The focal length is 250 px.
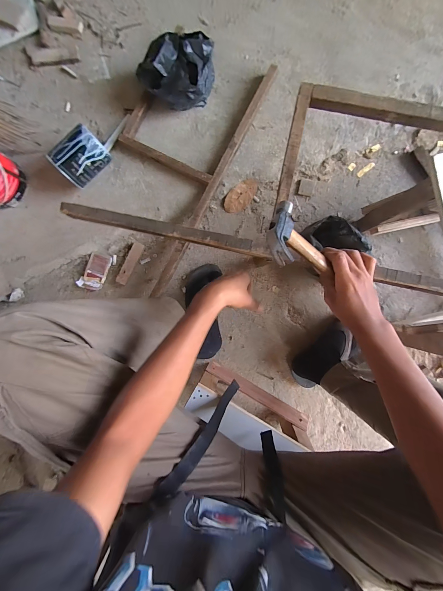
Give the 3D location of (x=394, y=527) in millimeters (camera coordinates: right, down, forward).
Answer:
(233, 312, 337)

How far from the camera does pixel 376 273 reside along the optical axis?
42.9 cm

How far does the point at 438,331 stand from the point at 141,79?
96.9 centimetres

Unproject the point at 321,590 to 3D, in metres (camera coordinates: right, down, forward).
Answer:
(0.094, 0.277, 0.236)

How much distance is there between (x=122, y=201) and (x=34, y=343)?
1.759 feet

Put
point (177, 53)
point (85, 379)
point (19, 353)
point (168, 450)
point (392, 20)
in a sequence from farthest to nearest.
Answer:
point (392, 20), point (177, 53), point (168, 450), point (85, 379), point (19, 353)

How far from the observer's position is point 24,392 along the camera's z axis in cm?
31.0

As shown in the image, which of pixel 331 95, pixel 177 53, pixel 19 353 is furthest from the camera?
pixel 177 53

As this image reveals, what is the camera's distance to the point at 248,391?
627 millimetres

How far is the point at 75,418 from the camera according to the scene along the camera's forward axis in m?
0.338

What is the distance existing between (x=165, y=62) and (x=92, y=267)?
564 mm

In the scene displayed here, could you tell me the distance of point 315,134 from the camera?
70.7cm

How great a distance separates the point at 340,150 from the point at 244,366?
68.1 centimetres

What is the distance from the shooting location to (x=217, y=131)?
72.6 cm

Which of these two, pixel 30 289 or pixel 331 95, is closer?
pixel 331 95

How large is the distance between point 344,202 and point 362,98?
335mm

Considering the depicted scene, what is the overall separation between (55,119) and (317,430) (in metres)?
1.205

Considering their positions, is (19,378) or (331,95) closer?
(19,378)

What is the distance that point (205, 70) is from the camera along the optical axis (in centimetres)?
64.5

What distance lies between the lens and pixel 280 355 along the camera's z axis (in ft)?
2.413

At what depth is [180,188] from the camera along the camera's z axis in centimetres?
72.4

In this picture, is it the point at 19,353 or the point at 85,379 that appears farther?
the point at 85,379

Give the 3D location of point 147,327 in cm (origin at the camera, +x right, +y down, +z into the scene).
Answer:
(-14.5, 6.2, 48.9)
